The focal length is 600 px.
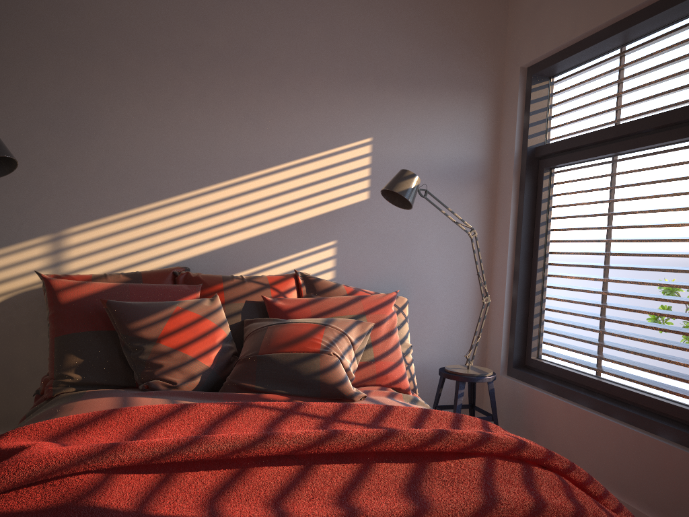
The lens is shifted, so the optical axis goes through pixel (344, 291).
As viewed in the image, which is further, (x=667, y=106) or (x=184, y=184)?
(x=184, y=184)

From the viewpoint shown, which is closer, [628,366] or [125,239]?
[628,366]

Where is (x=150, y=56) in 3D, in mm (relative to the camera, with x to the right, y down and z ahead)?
(-1078, -1305, 3309)

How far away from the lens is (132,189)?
3338mm

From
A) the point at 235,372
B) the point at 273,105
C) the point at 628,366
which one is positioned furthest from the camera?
the point at 273,105

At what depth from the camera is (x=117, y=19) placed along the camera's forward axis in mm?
3251

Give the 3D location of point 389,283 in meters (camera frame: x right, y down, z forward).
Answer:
(0.29, -0.05, 3.78)

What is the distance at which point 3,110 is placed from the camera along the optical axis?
3140 millimetres

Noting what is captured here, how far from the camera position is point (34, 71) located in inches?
125

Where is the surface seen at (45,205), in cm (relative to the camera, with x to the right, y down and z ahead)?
(-162, -46, 323)

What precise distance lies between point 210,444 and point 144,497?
0.66 ft

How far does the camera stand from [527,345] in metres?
3.76

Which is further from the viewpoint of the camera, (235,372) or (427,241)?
(427,241)

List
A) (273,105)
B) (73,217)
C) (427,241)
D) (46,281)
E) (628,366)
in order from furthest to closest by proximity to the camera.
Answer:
(427,241), (273,105), (73,217), (628,366), (46,281)

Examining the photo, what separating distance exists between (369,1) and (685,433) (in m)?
2.90

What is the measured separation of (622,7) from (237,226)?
2281 millimetres

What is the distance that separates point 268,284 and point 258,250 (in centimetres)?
34

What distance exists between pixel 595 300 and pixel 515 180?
955 millimetres

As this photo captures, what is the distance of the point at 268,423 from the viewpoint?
74.7 inches

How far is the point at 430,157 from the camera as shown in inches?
149

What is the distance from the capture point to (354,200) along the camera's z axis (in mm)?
3680

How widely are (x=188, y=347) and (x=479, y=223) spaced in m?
2.14

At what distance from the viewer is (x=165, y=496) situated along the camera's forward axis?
1476 millimetres
